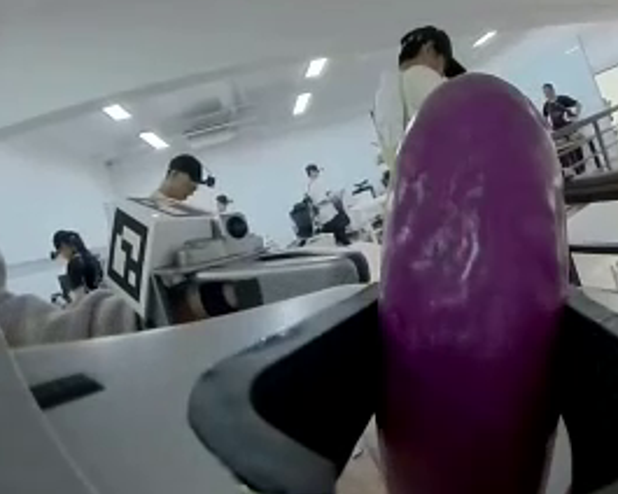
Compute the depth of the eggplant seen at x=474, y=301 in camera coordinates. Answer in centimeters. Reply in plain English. The distance from the camera to the eggplant seen at x=474, y=301 is 8 centimeters.
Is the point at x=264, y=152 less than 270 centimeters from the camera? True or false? false
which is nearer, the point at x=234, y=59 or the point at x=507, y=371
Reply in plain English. Between the point at x=234, y=59 and the point at x=507, y=371, the one more in the foreground is the point at x=507, y=371.
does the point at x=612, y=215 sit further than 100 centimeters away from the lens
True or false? true
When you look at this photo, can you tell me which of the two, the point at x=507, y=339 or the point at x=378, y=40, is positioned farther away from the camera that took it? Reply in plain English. Looking at the point at x=507, y=339 and the point at x=378, y=40, the one further back is the point at x=378, y=40.
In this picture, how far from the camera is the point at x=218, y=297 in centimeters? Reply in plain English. The point at x=218, y=297 lies at roughly 25 centimeters from the camera.
